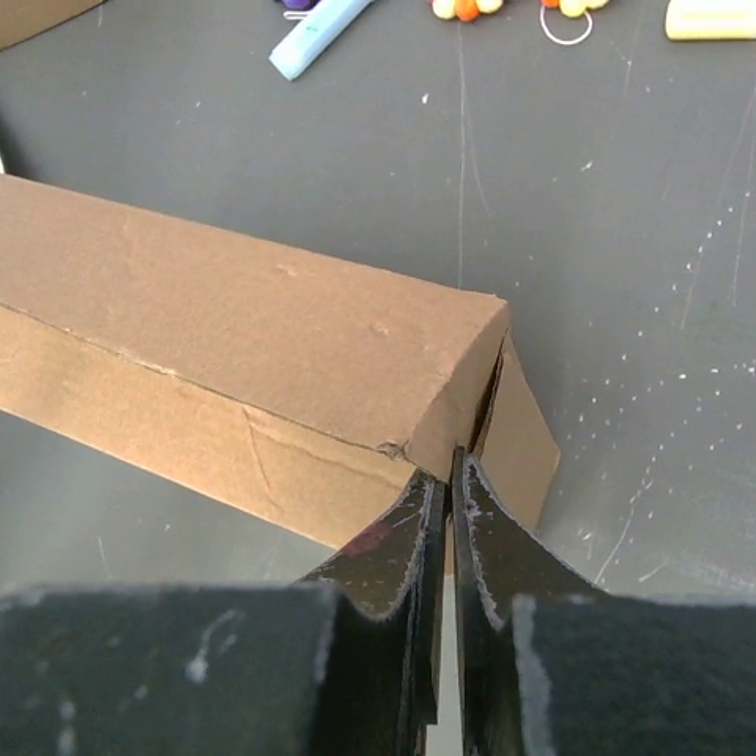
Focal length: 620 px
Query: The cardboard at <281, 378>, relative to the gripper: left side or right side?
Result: Left.
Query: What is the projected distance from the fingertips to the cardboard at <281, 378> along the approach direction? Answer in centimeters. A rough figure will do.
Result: About 1 centimeter.
